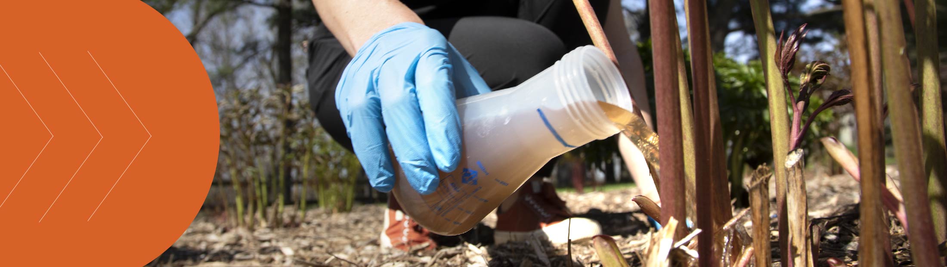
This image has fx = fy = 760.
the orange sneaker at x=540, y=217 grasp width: 0.080 m
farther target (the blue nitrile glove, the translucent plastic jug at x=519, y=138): the blue nitrile glove
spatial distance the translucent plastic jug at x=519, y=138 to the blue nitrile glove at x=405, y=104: 0.143 m
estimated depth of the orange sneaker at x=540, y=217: 1.103 m
